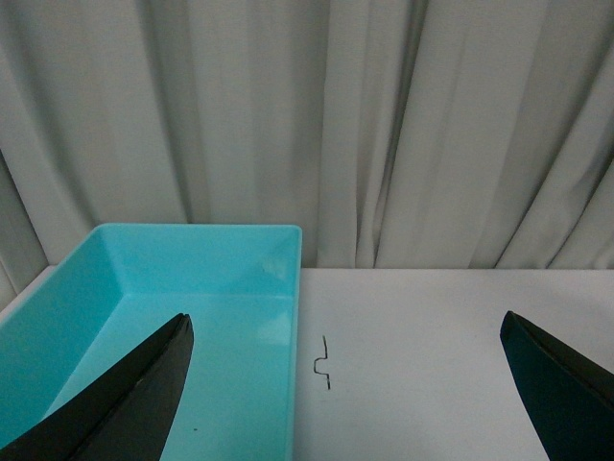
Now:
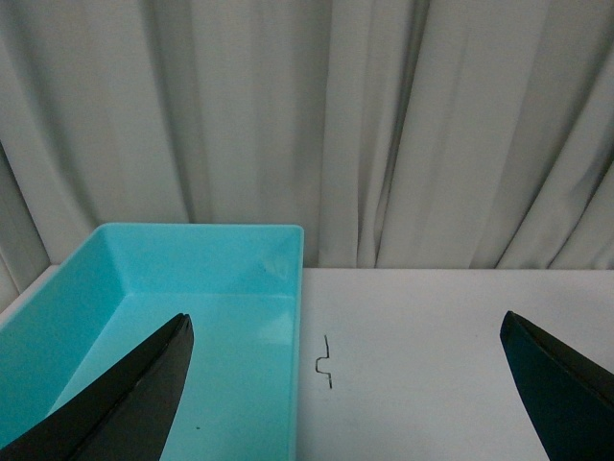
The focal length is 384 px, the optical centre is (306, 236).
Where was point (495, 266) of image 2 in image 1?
[494, 266]
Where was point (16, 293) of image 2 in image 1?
[14, 294]
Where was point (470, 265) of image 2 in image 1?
[469, 265]
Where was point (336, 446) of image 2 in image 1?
[334, 447]
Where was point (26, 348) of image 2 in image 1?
[23, 349]
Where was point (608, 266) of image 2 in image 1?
[608, 266]
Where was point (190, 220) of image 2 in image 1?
[188, 220]
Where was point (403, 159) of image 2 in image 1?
[402, 159]
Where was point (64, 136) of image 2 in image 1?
[62, 137]
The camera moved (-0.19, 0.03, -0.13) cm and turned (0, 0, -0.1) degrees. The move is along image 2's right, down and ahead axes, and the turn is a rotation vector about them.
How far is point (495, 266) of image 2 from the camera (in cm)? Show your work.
Same point in image 1: (494, 266)
Lens distortion: small
With the camera's turn undone = (494, 266) rotated by (0, 0, 0.1) degrees = (494, 266)
Parallax in x = 494 − 495 = -1 px, too small to triangulate
Depth by eye ≈ 55.6 cm
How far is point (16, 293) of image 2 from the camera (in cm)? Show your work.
Same point in image 1: (14, 294)
Lens distortion: small
With the camera's turn undone = (14, 294) rotated by (0, 0, 0.1) degrees = (14, 293)
Parallax in x = 14 − 16 = -2 px, too small to triangulate
Depth by eye ≈ 50.2 cm
